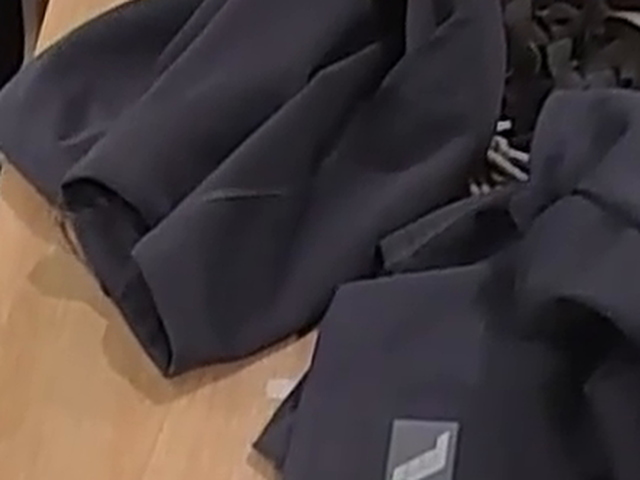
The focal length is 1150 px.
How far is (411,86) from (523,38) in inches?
4.59

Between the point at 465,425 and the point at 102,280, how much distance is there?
188mm

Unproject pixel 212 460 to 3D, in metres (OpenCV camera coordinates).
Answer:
(-0.045, 0.092, 0.473)

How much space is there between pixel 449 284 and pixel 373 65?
0.558ft

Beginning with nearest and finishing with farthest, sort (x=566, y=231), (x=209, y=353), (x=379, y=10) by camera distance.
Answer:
(x=566, y=231)
(x=209, y=353)
(x=379, y=10)

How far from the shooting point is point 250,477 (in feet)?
1.544

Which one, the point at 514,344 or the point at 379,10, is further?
the point at 379,10

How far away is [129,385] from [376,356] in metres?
0.110

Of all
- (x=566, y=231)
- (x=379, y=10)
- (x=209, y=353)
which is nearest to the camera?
(x=566, y=231)

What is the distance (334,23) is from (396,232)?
0.433ft

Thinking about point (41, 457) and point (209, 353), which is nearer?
point (41, 457)

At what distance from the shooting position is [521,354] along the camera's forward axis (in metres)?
0.453

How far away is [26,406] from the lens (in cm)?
47.7

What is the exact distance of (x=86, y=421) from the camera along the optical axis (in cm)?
47.8

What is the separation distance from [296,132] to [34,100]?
149mm

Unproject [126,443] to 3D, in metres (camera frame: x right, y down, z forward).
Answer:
(-0.081, 0.086, 0.474)

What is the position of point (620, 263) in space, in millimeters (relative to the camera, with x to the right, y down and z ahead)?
(99, 8, 397)

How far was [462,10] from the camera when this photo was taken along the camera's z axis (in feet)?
1.907

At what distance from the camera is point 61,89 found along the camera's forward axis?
0.617 metres

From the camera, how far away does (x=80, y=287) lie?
1.771 feet

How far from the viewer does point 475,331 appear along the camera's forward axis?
0.467 metres

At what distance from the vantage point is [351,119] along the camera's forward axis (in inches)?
24.01
